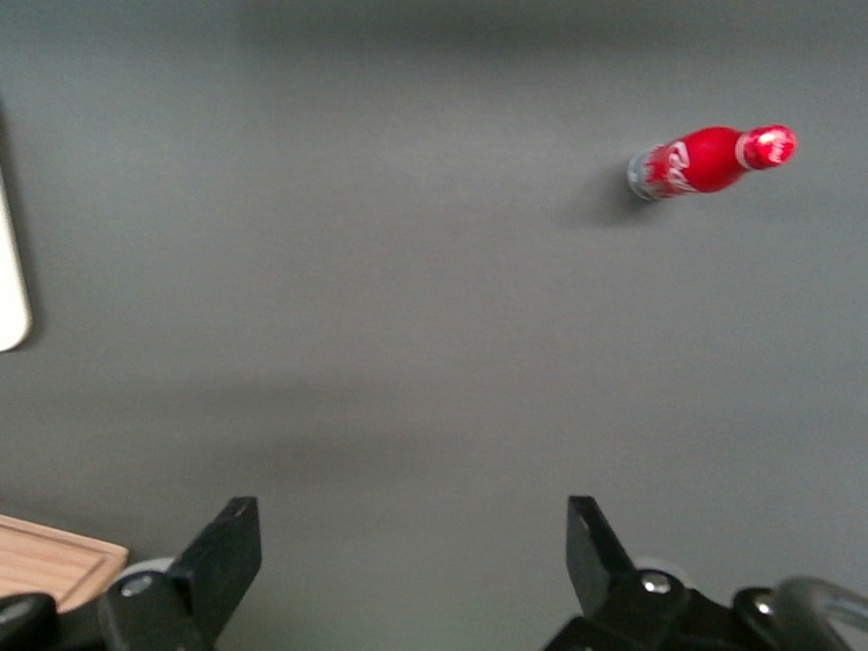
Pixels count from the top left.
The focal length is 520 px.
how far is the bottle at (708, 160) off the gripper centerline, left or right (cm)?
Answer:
21.2 cm to the right
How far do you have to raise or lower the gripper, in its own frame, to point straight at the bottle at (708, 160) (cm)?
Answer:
14.7 cm up
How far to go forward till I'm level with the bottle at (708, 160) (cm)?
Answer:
26.1 cm
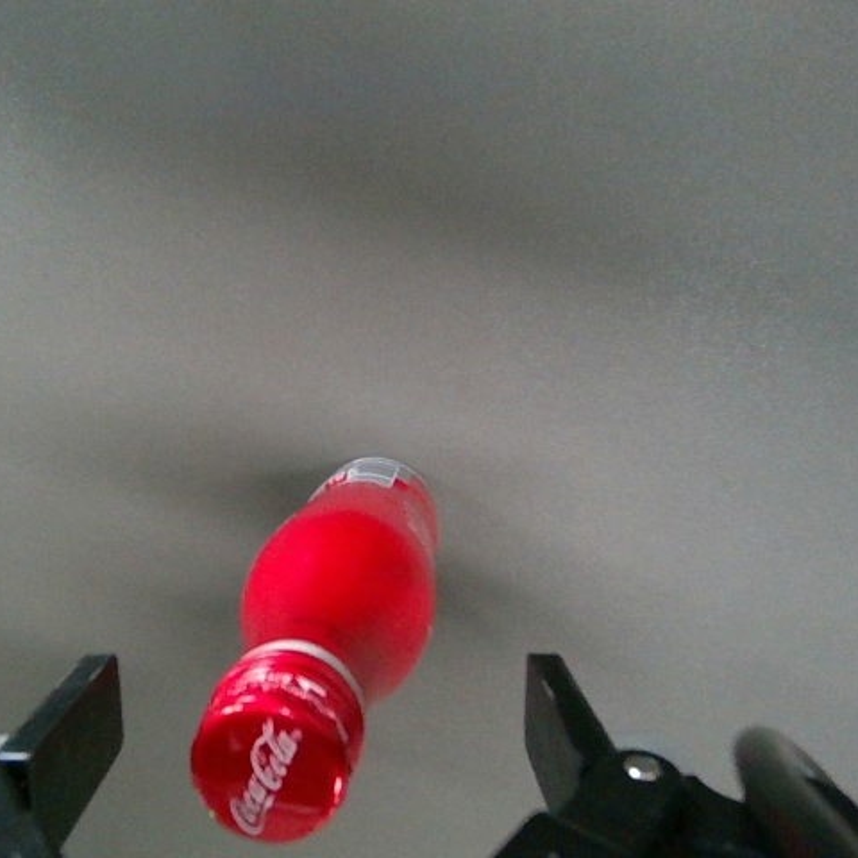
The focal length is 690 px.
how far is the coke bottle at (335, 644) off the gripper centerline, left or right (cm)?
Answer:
0.5 cm to the right
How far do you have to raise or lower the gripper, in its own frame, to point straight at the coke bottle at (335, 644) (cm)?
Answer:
1.3 cm up
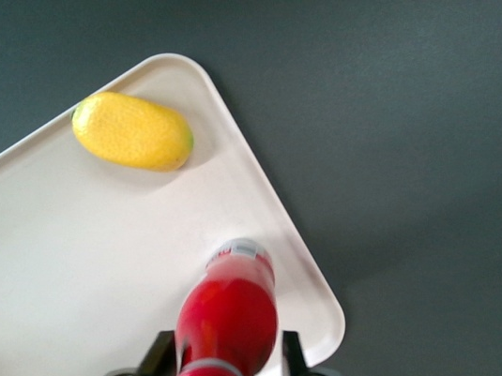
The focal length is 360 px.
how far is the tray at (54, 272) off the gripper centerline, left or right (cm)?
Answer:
14.5 cm to the left
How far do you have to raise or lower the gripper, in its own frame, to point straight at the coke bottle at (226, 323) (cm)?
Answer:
1.4 cm up
